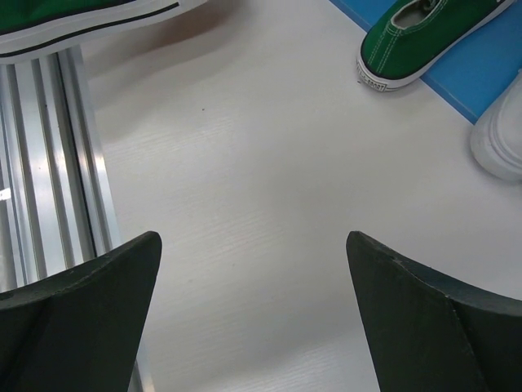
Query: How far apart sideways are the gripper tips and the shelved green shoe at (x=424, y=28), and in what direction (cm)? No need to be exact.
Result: 15 to the right
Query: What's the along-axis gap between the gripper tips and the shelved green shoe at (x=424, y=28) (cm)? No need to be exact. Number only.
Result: 23
